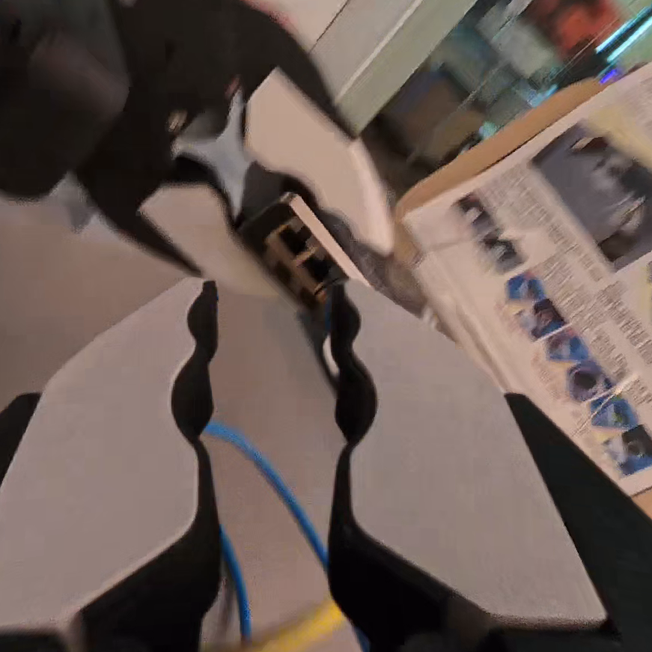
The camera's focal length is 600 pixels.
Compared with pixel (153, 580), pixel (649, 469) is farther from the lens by 37.1 centimetres.
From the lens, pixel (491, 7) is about 352.6 centimetres away.
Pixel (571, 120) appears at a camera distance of 52.4 centimetres.
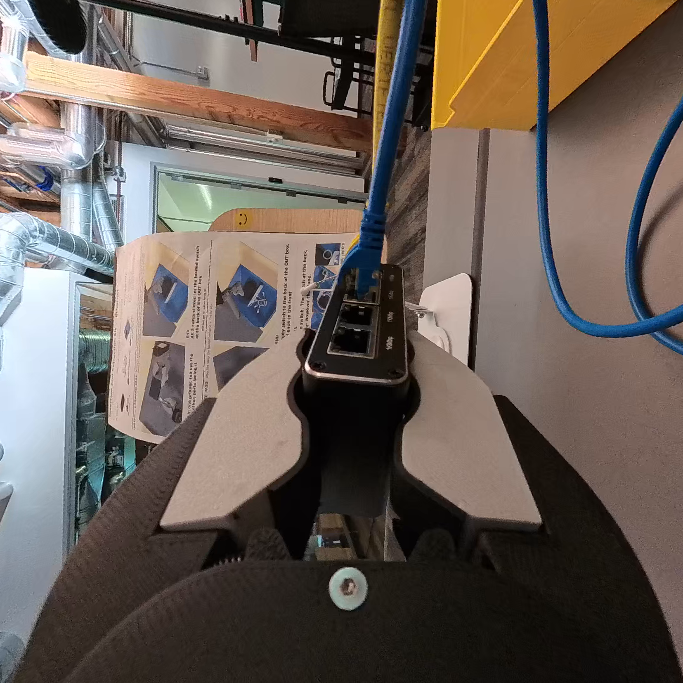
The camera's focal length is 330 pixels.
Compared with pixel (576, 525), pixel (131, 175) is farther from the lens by 369.1 centimetres.
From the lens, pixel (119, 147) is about 373.0 centimetres away.
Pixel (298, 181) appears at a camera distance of 402.8 centimetres.
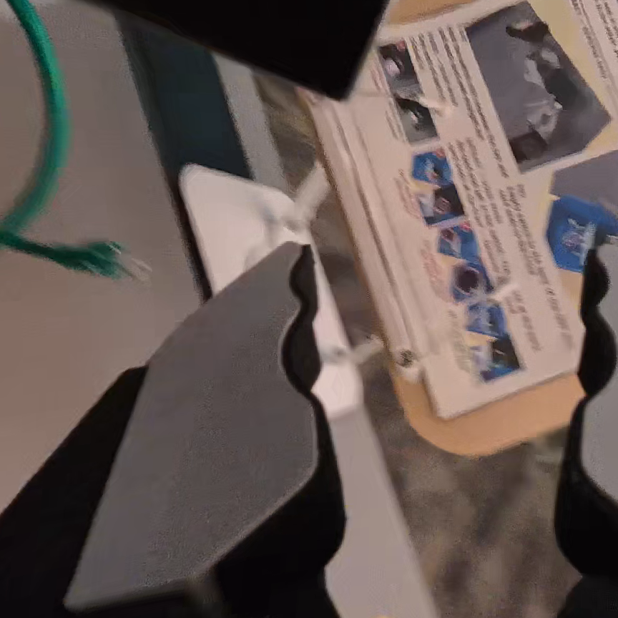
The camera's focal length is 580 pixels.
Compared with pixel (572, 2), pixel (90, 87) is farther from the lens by 6.4 centimetres.
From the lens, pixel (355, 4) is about 9.1 centimetres away.
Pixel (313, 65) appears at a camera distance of 9.9 centimetres.
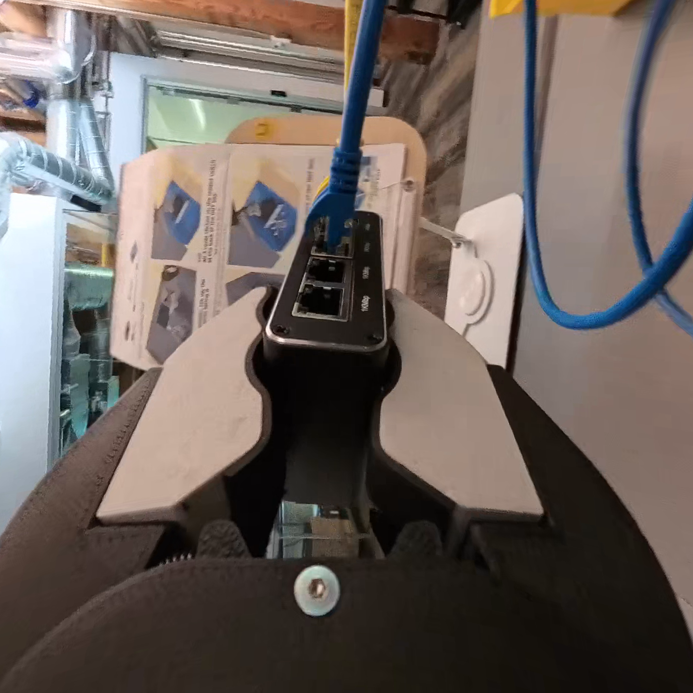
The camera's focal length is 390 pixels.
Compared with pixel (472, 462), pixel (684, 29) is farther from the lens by 19.0 centimetres.
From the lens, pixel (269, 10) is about 236.9 centimetres away.
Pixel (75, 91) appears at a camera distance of 279.5 centimetres.
